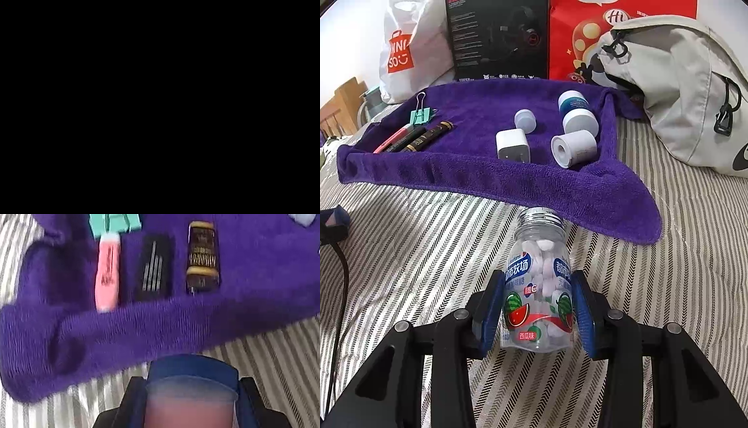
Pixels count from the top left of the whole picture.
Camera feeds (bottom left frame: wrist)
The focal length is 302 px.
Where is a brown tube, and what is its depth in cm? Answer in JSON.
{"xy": [202, 257], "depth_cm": 22.1}
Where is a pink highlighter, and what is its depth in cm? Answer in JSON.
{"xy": [108, 272], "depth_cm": 20.1}
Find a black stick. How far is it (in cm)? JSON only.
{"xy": [154, 267], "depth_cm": 20.9}
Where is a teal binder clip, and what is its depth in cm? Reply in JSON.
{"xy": [115, 215], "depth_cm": 23.9}
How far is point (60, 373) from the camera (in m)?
0.156
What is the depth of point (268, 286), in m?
0.180
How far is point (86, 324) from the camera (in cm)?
15.0
